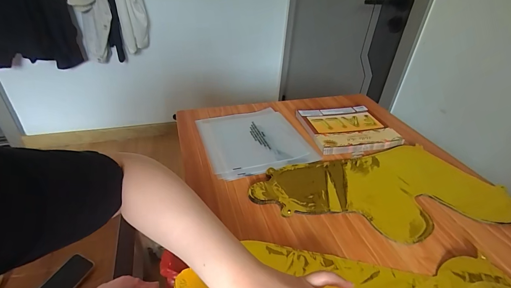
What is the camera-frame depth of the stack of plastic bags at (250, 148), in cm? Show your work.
Edge pixels: (210, 165), (309, 145)
Physical size parallel to the image plane ≈ 22.2 cm
Size in the image = √((309 − 210)² + (165 − 145)²) = 101 px
Focal length ≈ 270 px
Depth = focal length × physical size / size in the image = 270 × 22.2 / 101 = 59.3 cm
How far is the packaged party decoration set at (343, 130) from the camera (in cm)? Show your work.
Edge pixels: (296, 111), (403, 143)
Physical size parallel to the image plane ≈ 26.0 cm
Size in the image = √((403 − 296)² + (143 − 111)²) = 112 px
Depth = focal length × physical size / size in the image = 270 × 26.0 / 112 = 62.7 cm
